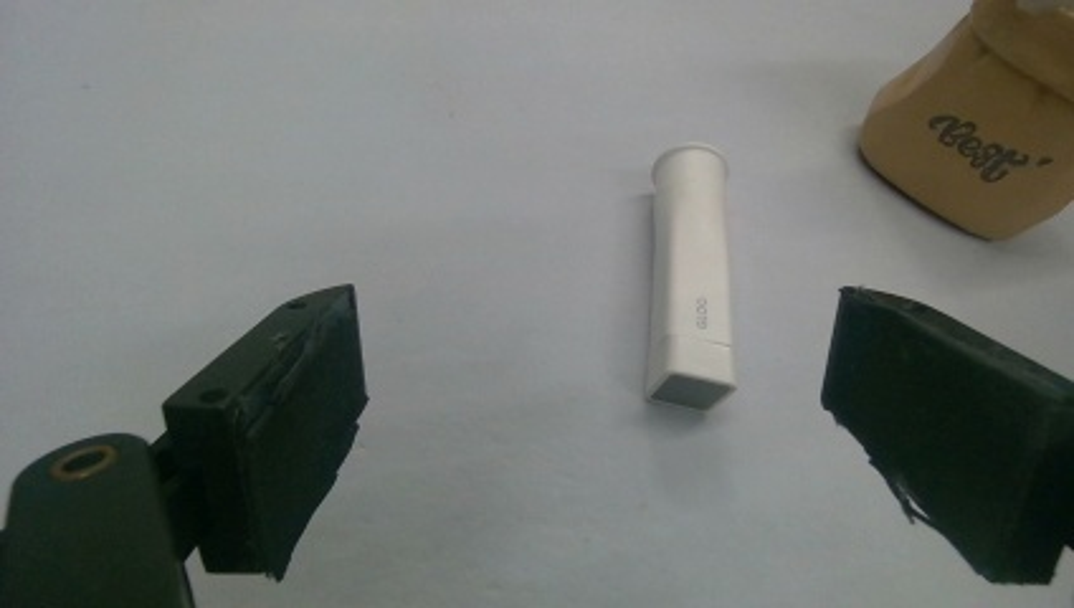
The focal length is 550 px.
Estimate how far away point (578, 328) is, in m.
0.169
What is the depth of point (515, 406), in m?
0.151
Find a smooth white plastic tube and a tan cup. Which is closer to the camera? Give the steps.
Smooth white plastic tube: at (692, 361), depth ≈ 14.6 cm
Tan cup: at (968, 133), depth ≈ 20.2 cm
Depths: 14.6 < 20.2
Closer: smooth white plastic tube
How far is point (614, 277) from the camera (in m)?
0.183
